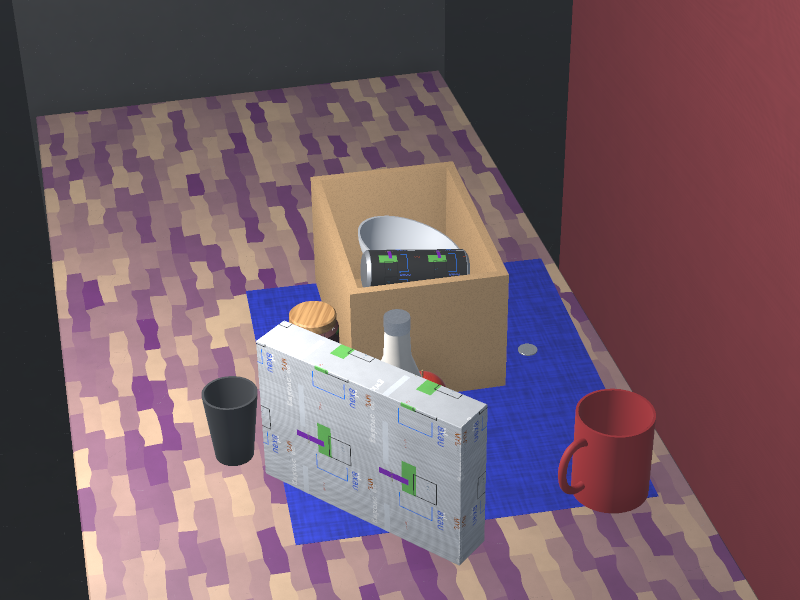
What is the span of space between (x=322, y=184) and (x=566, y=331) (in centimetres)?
38.8

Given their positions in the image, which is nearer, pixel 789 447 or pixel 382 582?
pixel 382 582

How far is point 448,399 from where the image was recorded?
5.651 ft

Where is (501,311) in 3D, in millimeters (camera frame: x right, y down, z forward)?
(127, 14, 2004)

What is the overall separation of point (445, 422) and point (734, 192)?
0.785m

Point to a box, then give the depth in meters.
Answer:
(374,440), 1.775 meters

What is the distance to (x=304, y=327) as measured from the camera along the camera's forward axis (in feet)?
6.564

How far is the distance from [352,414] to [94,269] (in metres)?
0.686

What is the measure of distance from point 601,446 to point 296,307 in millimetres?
452

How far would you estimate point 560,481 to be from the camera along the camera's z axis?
6.000 feet

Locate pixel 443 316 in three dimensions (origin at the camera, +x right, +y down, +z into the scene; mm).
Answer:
(54, 21, 1990)

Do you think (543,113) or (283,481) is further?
(543,113)

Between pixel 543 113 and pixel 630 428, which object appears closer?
pixel 630 428

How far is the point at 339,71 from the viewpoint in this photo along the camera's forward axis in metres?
2.812

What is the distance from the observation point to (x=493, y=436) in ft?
6.503

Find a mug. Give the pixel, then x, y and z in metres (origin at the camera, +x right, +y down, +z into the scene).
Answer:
(610, 459), at (0.239, 0.181, 1.817)

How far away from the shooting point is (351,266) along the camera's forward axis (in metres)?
2.267

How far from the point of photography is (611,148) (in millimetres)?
2775

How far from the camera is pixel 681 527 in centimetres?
183.9
